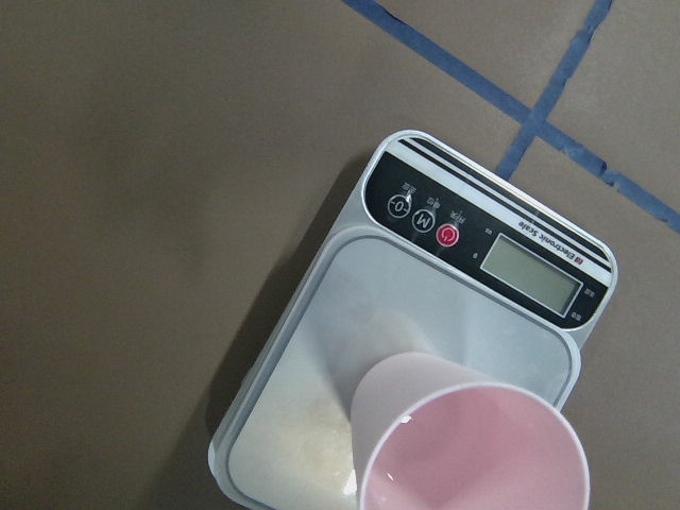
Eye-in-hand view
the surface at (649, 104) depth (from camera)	28.0 centimeters
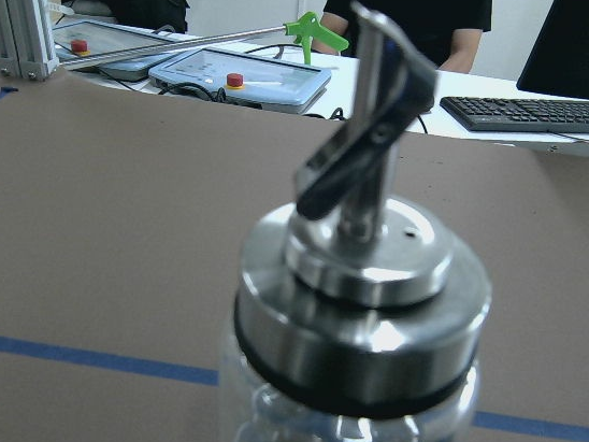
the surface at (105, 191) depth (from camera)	42.4 centimeters
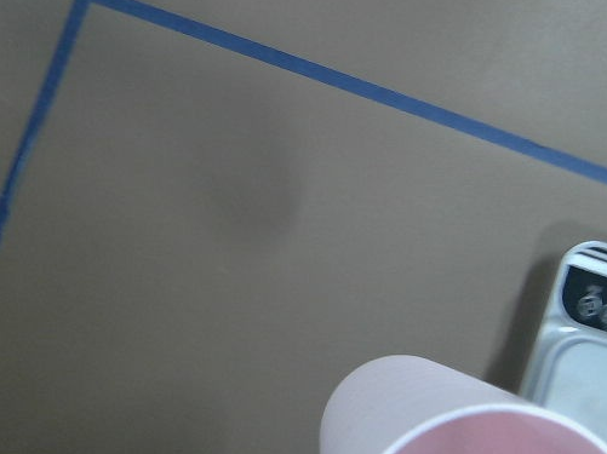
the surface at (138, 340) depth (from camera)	34.5 centimeters
